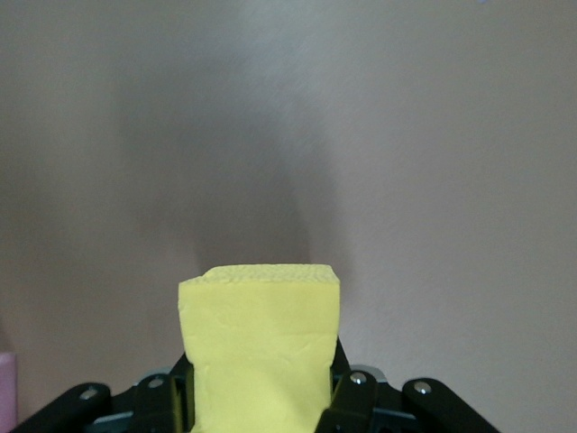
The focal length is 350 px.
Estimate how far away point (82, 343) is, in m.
0.226
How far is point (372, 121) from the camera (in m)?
0.232
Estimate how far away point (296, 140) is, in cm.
23.3
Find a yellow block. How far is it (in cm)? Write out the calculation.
Location: (259, 324)
Endpoints: (185, 348), (334, 348)
Size in pixels = 334 - 185 = 149 px
Real size: about 5.2 cm
Depth = focal length * real size / size in pixels = 350 * 5.2 / 149 = 12.2 cm
